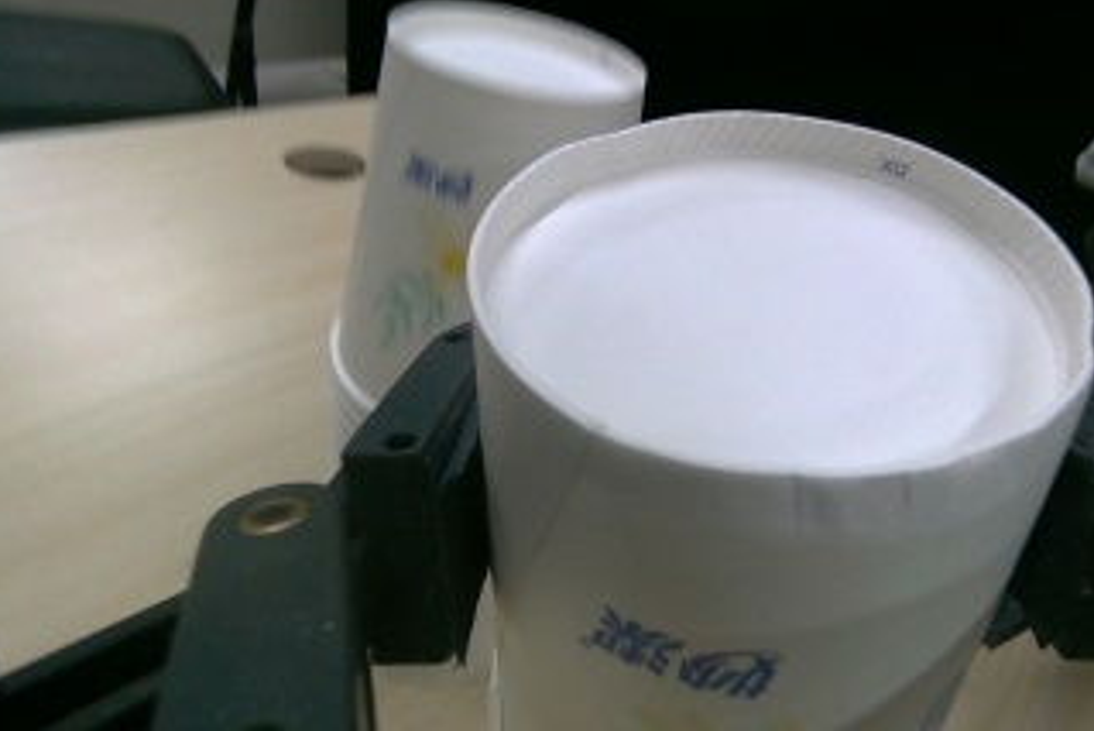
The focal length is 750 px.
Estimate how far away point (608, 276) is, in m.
0.074
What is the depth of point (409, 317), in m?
0.157
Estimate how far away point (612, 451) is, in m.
0.056
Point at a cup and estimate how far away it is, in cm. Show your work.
Position in the image: (783, 314)
Opposite edges: (481, 422), (1075, 422)
Size in the image = 1075 - 481 = 594 px
Actual size ~ 5.1 cm
Distance = focal length * actual size / size in the image = 750 * 5.1 / 594 = 6.4 cm
